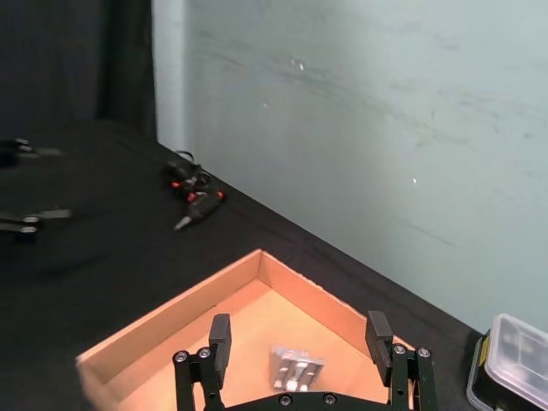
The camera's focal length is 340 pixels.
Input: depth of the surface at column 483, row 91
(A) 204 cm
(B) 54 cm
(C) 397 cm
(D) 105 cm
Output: (B) 54 cm
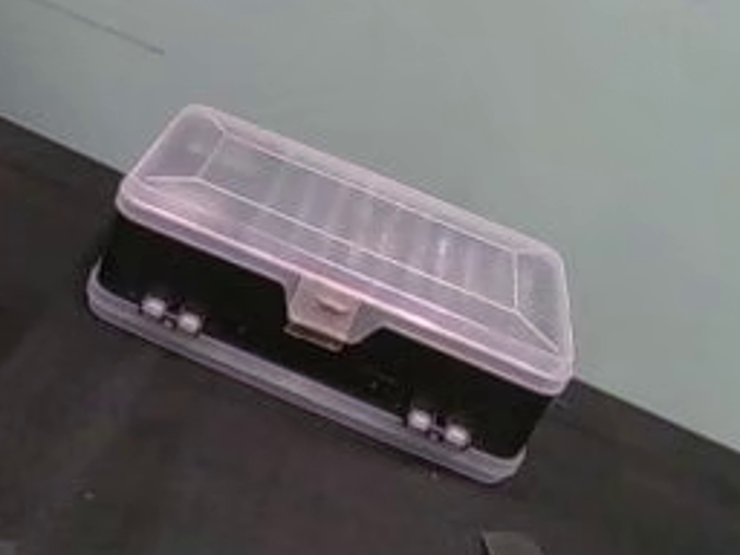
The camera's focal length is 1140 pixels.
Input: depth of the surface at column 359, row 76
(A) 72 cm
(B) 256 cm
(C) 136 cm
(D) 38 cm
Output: (A) 72 cm
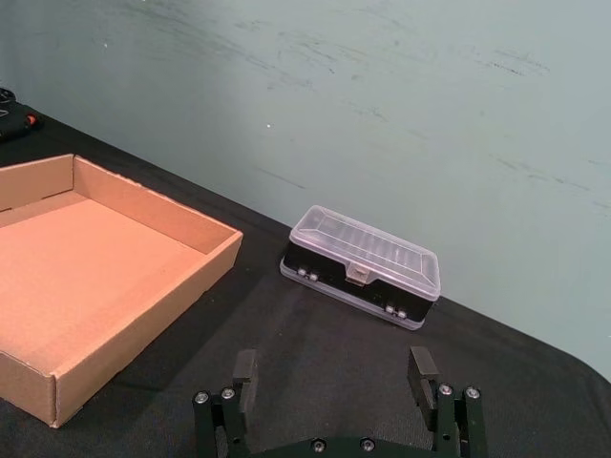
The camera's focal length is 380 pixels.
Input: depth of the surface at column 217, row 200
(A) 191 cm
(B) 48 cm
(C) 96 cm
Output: (B) 48 cm
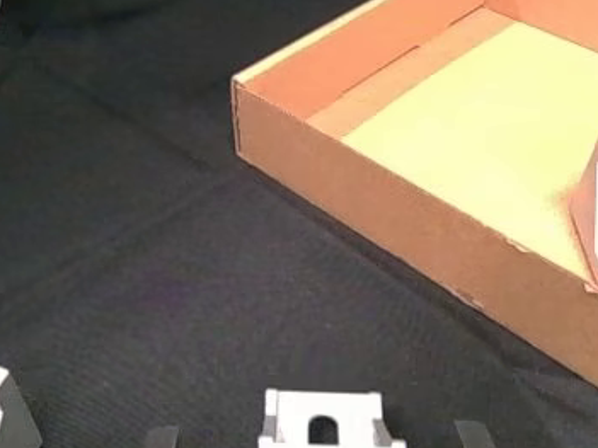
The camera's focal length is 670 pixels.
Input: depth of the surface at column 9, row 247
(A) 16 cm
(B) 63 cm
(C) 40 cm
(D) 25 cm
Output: (D) 25 cm
